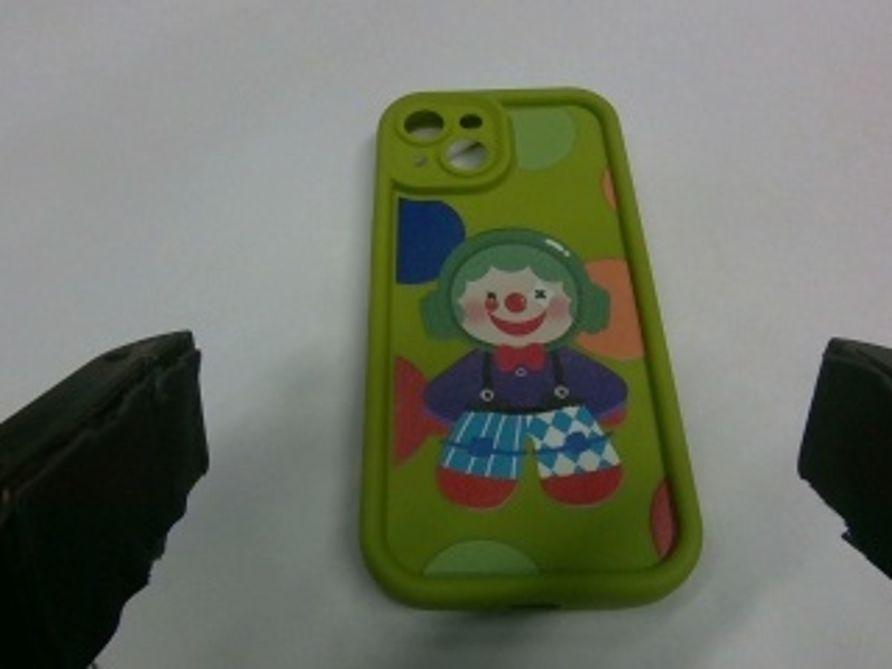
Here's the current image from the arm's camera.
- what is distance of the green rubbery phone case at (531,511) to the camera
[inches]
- around 5.3 inches
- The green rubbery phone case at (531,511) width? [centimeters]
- around 7.4 centimeters
